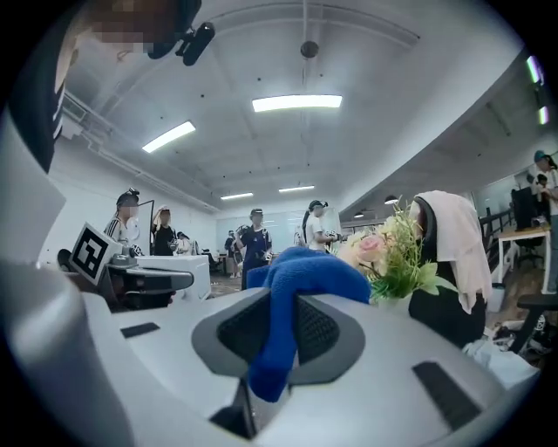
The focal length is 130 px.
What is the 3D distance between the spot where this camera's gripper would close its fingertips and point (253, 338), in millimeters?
45

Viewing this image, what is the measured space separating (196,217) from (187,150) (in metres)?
2.50

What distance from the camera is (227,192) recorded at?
17.550 feet

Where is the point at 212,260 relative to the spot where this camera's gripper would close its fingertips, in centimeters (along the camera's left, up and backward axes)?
(257.1, -134.8, -432.6)

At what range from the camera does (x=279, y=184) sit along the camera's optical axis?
5283 millimetres

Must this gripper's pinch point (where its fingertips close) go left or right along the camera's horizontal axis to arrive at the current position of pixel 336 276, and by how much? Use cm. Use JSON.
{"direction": "right", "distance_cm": 4.9}

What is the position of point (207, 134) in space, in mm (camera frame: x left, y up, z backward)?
(1839, 2158, -2616)

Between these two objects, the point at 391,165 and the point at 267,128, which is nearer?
the point at 391,165

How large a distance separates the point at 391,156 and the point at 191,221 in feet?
19.75

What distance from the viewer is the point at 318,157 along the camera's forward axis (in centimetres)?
394.8

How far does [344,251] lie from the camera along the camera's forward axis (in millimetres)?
174

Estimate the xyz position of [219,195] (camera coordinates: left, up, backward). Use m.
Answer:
(2.685, 1.184, -5.250)

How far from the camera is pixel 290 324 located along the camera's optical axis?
90mm

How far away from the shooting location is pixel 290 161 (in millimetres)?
4158

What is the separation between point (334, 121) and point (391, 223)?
3546 millimetres

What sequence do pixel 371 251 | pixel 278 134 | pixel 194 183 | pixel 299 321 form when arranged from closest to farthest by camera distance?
pixel 299 321, pixel 371 251, pixel 278 134, pixel 194 183

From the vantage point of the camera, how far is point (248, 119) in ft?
7.99

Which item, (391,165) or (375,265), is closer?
(375,265)

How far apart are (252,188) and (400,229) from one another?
5699mm

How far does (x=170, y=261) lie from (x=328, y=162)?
15.839ft

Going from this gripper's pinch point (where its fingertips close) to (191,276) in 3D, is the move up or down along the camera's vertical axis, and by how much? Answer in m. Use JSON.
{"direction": "down", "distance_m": 0.035}

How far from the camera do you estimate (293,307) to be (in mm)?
90

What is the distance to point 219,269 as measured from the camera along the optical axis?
4.52 meters

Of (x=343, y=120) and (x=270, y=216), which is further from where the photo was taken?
(x=270, y=216)

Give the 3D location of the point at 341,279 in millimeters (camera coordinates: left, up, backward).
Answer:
(-47, -45, -95)

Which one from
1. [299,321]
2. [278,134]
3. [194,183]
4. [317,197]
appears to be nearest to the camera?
[299,321]

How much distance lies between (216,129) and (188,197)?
2.60 metres
